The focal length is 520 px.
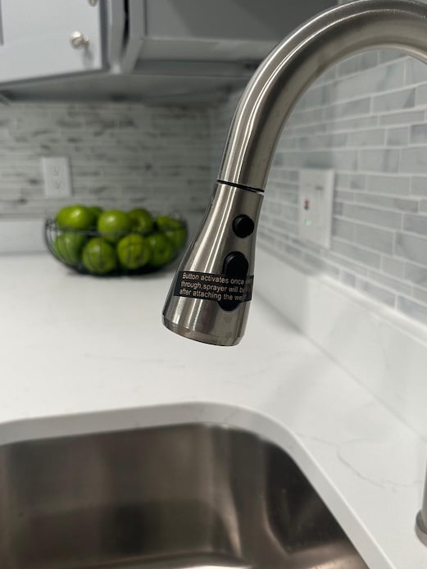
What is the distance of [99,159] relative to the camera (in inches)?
57.3

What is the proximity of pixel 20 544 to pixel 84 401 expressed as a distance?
189mm

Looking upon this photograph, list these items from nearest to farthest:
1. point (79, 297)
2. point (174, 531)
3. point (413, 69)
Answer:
point (413, 69) < point (174, 531) < point (79, 297)

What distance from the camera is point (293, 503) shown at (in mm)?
576

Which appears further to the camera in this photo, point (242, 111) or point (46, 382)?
point (46, 382)

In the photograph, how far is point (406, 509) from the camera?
1.44ft

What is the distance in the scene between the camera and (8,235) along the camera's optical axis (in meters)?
1.44

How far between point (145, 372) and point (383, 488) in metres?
0.34

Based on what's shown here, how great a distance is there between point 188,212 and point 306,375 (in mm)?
922

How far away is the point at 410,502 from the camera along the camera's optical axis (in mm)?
446

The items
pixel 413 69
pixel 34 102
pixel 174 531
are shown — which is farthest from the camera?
pixel 34 102

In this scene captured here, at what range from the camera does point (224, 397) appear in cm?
63

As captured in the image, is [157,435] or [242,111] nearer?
[242,111]

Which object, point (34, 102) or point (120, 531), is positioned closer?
point (120, 531)

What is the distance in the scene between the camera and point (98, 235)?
1.18m

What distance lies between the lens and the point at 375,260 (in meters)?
0.66

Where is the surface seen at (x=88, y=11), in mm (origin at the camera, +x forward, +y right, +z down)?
(830, -205, -449)

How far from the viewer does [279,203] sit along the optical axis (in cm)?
101

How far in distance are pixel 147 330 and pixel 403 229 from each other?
0.45 m

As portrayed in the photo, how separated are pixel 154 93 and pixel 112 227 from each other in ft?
1.31

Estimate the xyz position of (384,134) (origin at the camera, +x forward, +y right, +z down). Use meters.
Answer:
(0.62, 0.21, -0.18)

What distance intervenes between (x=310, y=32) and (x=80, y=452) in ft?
1.69

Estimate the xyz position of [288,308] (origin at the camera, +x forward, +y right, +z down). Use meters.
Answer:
(0.91, 0.13, 0.04)
